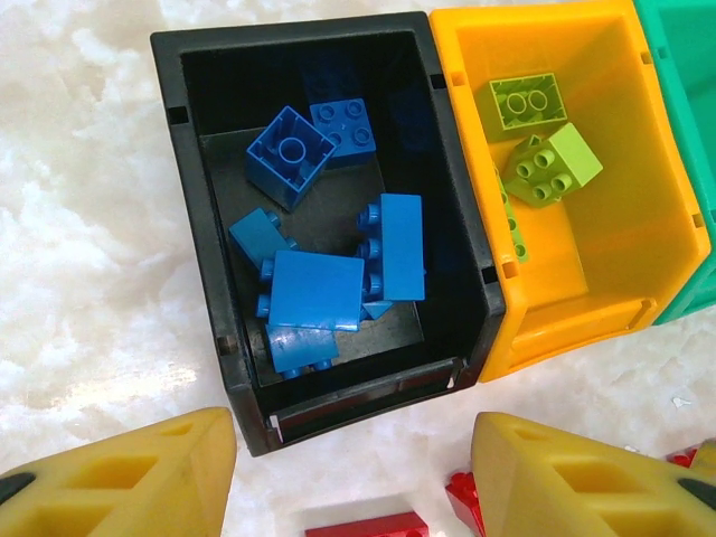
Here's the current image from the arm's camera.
camera range to the red lego at (461, 489): 24.0cm
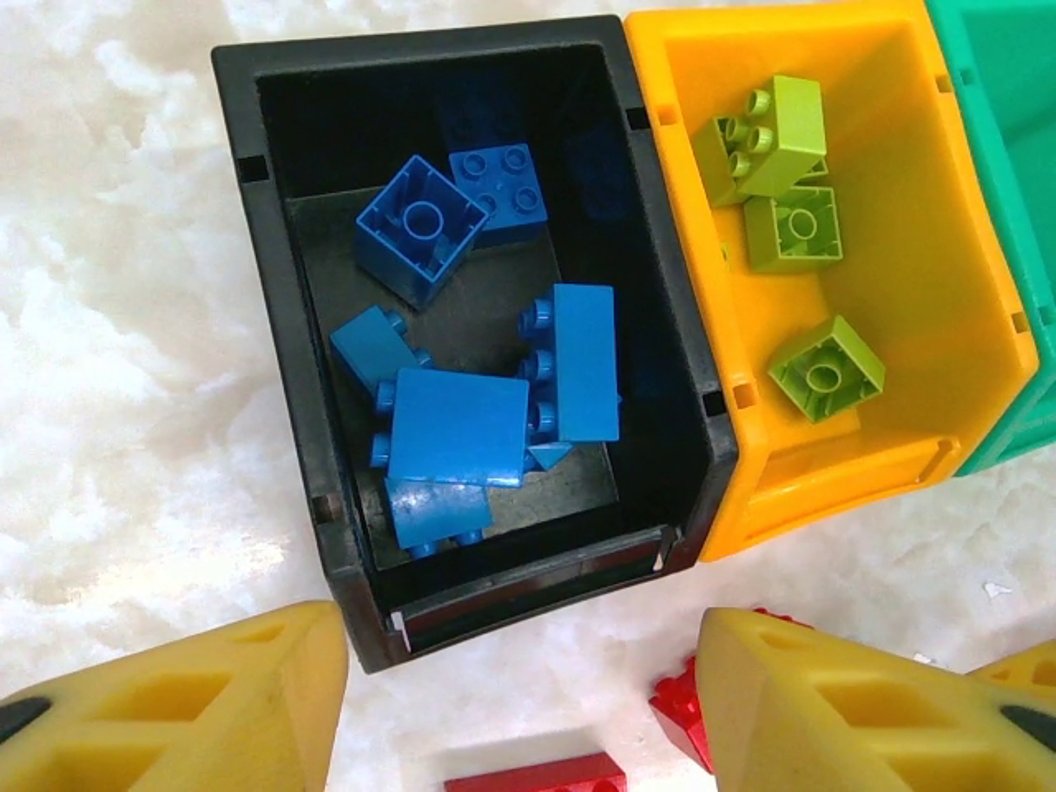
camera range to the orange-yellow container at (921, 284): 24.6cm
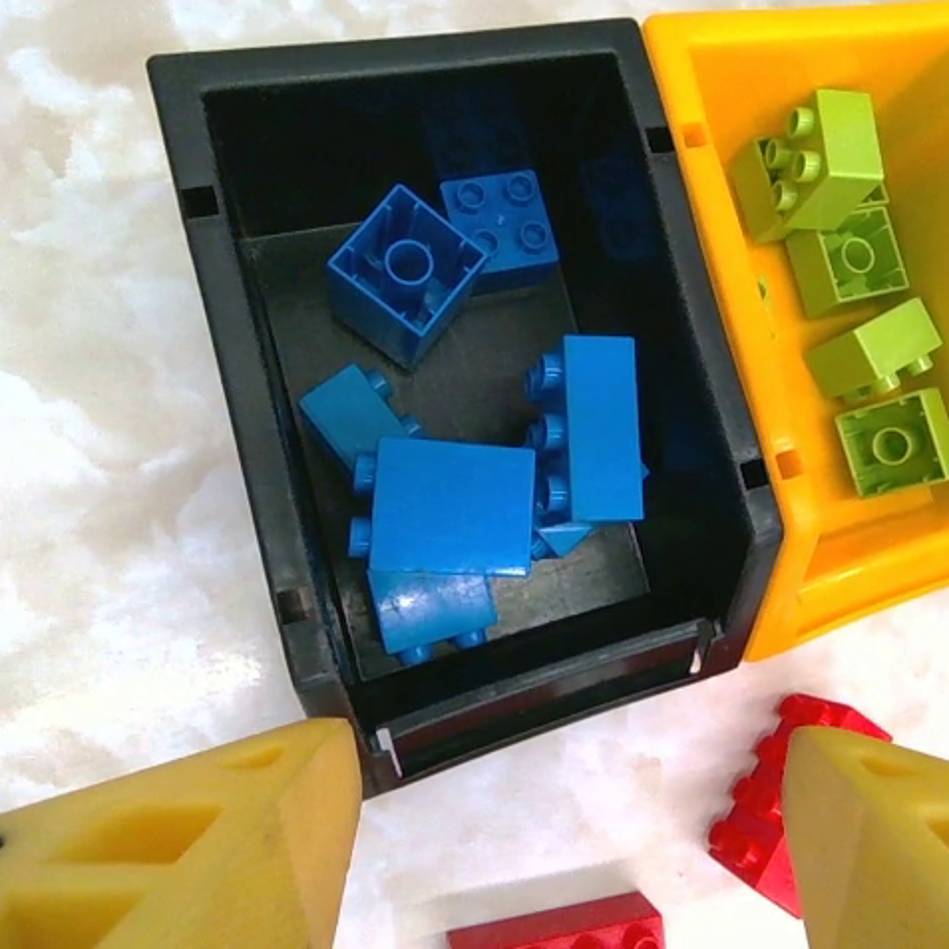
camera range to the black container: 19.8cm
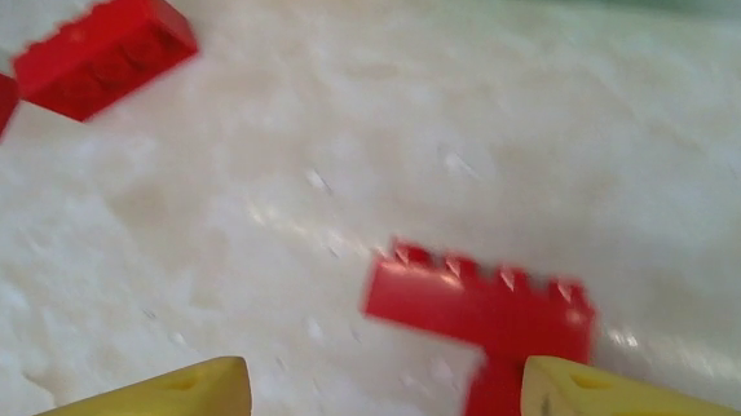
camera range to the red lego at (133, 36): 19.2cm
